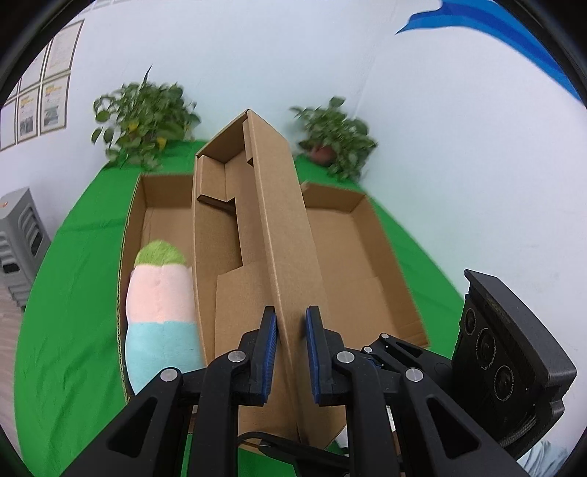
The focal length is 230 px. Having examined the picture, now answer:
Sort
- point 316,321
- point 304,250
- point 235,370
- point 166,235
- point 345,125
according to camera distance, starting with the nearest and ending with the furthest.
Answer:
point 235,370 < point 316,321 < point 304,250 < point 166,235 < point 345,125

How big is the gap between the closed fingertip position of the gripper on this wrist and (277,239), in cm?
4.5

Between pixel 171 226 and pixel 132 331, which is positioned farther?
pixel 171 226

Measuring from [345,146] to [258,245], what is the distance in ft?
3.330

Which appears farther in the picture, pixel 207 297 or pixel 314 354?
pixel 207 297

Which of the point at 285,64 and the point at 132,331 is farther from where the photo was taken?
the point at 285,64

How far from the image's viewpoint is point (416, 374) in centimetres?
6.3

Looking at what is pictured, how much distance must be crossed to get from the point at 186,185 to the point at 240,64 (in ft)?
2.922

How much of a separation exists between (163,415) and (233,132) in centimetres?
22.3

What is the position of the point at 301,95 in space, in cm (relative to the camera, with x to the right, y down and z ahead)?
(4.5, -84.2, 98.1)

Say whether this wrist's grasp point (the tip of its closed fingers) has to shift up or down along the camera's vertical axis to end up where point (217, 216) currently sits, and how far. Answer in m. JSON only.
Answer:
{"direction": "up", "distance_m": 0.072}

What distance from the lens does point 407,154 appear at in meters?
0.839

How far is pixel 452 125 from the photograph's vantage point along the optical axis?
61.1 centimetres

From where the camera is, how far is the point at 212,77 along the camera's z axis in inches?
30.92

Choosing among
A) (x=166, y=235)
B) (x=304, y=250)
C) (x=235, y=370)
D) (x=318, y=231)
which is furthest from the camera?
(x=318, y=231)

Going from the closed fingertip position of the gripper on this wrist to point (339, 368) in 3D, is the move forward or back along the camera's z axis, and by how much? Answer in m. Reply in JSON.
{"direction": "back", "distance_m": 0.057}

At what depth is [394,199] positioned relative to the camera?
935 mm

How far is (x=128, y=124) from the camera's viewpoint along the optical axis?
1.945 ft

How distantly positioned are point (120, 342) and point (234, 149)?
0.258 metres

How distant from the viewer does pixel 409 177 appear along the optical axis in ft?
2.788

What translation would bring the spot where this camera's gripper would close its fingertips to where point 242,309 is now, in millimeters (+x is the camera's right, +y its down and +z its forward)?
(-37, 5, 29)

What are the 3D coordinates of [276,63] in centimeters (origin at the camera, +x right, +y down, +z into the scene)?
(-7.8, -94.4, 81.5)

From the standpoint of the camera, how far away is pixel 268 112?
101.2 centimetres

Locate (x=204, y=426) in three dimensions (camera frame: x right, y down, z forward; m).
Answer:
(-0.023, 0.046, 0.044)

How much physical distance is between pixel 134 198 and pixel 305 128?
3.225 ft

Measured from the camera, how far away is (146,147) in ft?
2.212

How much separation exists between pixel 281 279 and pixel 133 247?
0.307 metres
